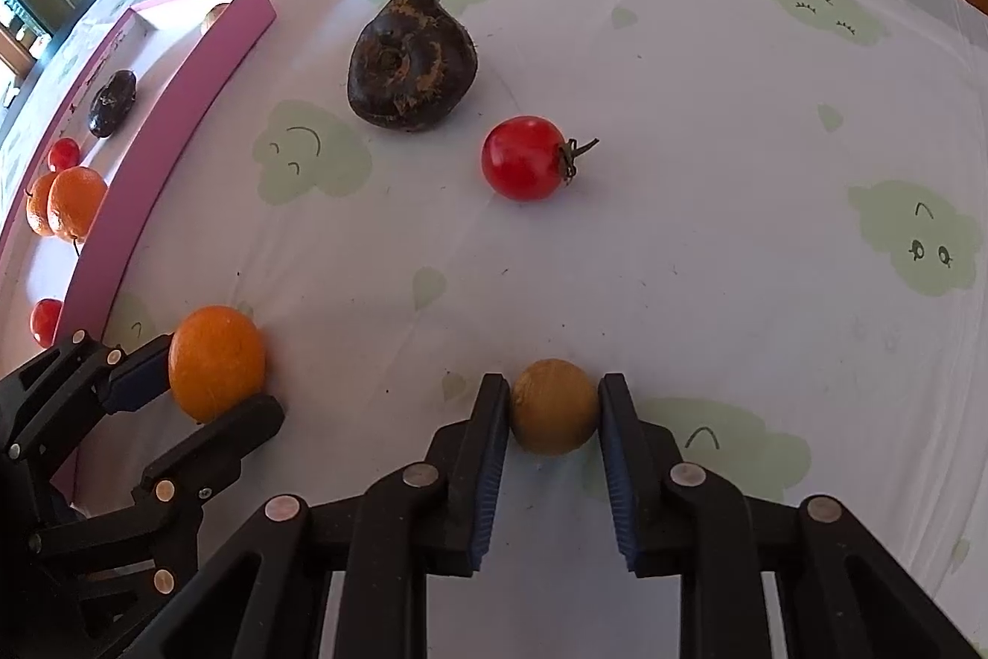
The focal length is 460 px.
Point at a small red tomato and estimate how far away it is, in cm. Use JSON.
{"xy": [526, 157], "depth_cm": 12.6}
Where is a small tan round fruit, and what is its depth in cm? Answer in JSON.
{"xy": [555, 403], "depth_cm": 10.6}
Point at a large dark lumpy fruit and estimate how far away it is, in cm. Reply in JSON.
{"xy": [415, 63], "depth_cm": 13.4}
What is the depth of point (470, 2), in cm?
17.8
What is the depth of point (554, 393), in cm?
10.7
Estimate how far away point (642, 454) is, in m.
0.085
